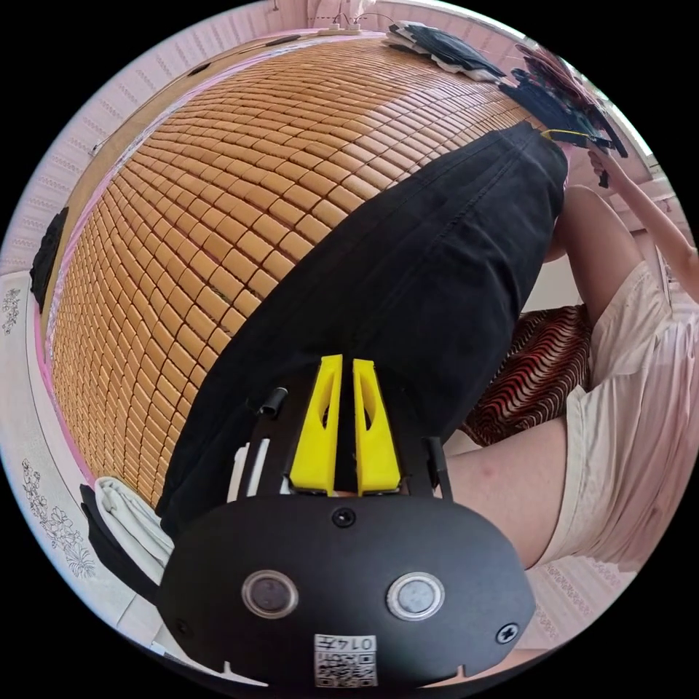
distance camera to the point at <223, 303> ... 18.8 cm.
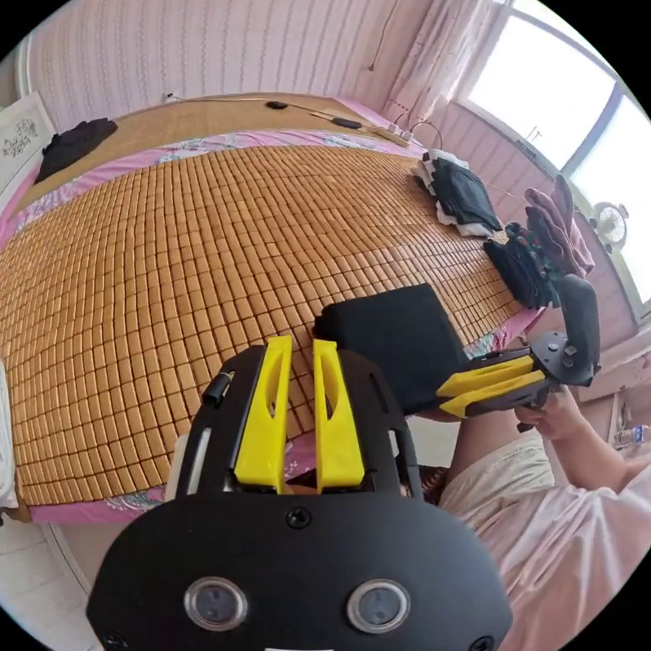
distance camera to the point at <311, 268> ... 45.7 cm.
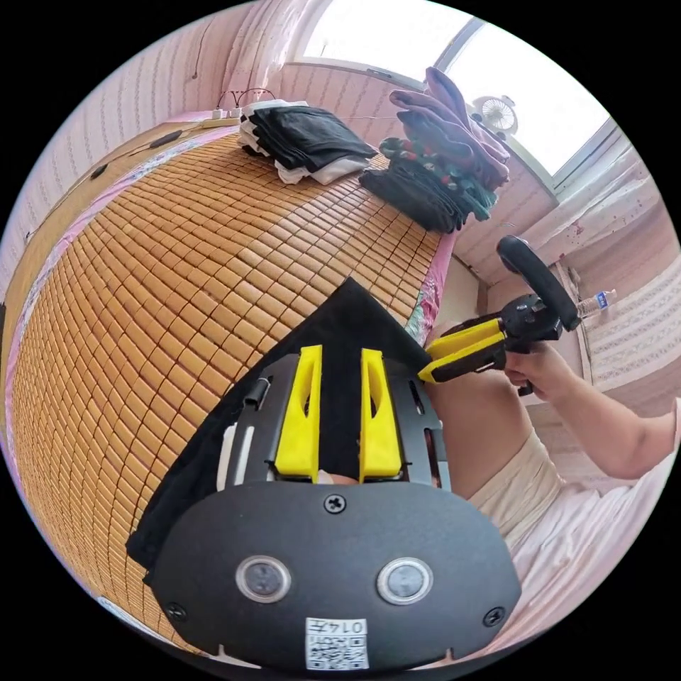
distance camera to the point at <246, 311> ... 24.2 cm.
